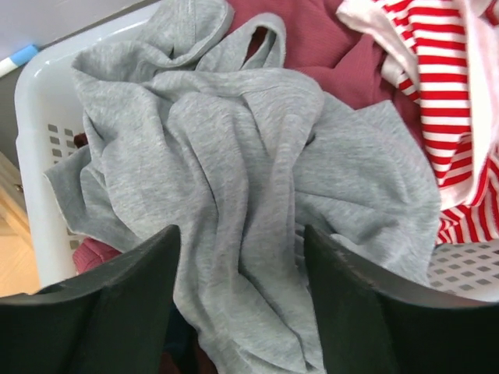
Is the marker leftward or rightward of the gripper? It's left for the marker.
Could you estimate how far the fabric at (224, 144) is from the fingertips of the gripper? About 0.047 m from the fabric at (224, 144).
